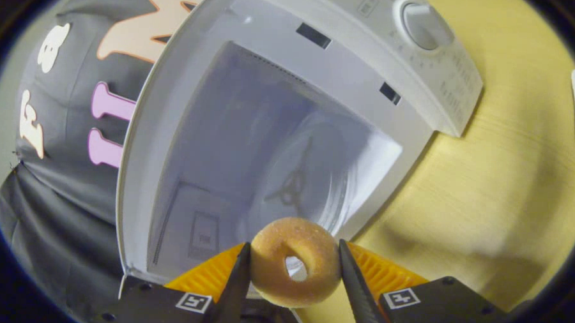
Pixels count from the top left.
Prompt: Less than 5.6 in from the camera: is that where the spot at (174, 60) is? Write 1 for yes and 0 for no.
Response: 1

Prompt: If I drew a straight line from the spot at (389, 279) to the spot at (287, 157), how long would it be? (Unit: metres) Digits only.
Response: 0.288

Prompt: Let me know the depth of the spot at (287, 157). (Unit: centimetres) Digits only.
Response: 35.3

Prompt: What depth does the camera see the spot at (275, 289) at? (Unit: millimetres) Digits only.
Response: 104

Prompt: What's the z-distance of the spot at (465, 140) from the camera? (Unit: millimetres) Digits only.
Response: 151

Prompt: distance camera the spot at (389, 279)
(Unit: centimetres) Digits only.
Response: 8.1

